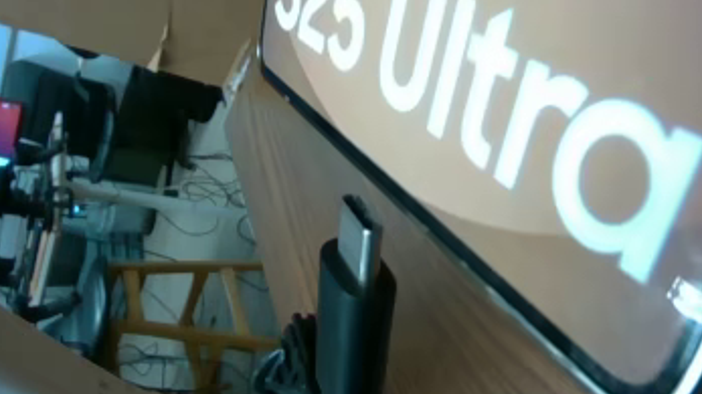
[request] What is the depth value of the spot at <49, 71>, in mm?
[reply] Roughly 3504 millimetres from the viewpoint.
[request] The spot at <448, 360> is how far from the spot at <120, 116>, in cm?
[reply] Around 337.6 centimetres, point to point.
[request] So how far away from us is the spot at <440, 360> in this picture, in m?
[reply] Maybe 0.425 metres.
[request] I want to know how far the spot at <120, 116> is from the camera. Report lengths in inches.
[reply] It's about 137.6 inches away.
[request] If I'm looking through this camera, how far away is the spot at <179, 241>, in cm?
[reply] That's 345.6 centimetres.
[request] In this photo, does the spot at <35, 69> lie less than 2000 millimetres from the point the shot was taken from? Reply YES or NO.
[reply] NO.
